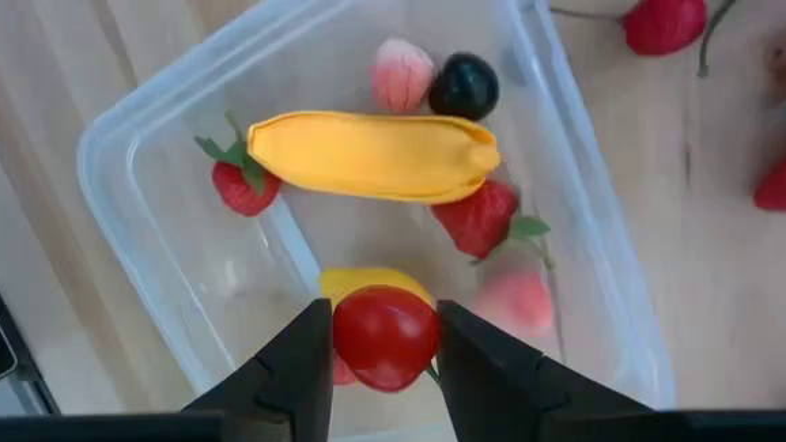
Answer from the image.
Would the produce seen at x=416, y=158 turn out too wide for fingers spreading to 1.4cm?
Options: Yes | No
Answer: Yes
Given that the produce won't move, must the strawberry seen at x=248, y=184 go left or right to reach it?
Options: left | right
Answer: right
